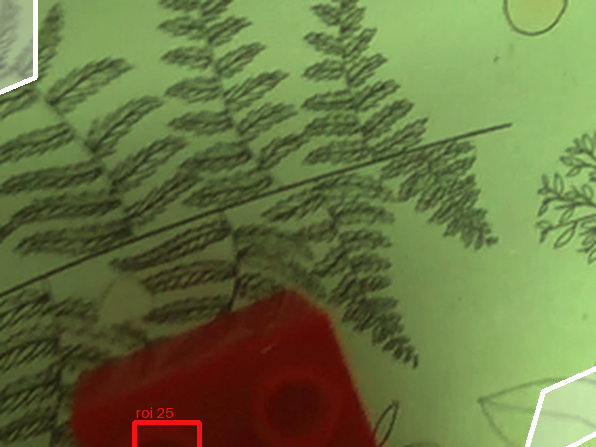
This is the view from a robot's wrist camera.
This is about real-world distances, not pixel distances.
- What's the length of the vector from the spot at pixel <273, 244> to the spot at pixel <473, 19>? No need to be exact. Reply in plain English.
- The spot at pixel <273, 244> and the spot at pixel <473, 19> are 4cm apart.
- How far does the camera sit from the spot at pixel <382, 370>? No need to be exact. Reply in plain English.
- Looking through the camera, the spot at pixel <382, 370> is about 12cm away.
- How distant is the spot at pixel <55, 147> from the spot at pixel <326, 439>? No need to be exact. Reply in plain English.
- Going straight from the spot at pixel <326, 439> to the spot at pixel <55, 147> covers 5cm.
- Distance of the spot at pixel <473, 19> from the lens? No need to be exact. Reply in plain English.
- The camera sees the spot at pixel <473, 19> at a depth of 11cm.
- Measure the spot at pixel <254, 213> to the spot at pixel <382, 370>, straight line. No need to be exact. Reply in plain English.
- Measured point to point, the spot at pixel <254, 213> and the spot at pixel <382, 370> are 3cm apart.
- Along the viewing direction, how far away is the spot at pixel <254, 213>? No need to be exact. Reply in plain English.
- Looking through the camera, the spot at pixel <254, 213> is about 11cm away.
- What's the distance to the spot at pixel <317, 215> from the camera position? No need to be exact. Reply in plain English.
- The distance between the camera and the spot at pixel <317, 215> comes out to 11cm.
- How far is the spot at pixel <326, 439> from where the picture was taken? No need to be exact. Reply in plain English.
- From where the picture was taken, the spot at pixel <326, 439> is about 9cm away.
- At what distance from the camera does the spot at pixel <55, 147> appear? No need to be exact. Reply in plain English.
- From the look of it, the spot at pixel <55, 147> is 10cm from the camera.
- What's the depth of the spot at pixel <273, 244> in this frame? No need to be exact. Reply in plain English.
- In camera coordinates, the spot at pixel <273, 244> has a depth of 11cm.
